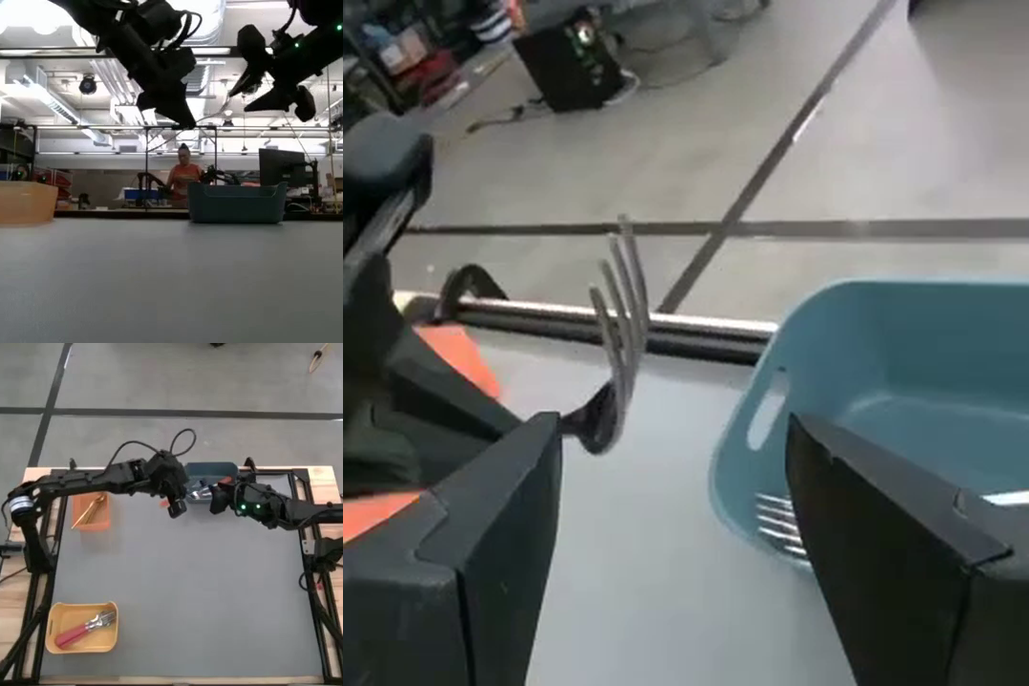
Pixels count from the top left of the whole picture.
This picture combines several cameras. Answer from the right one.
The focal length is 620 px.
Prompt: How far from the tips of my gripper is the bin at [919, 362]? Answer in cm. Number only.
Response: 25.4

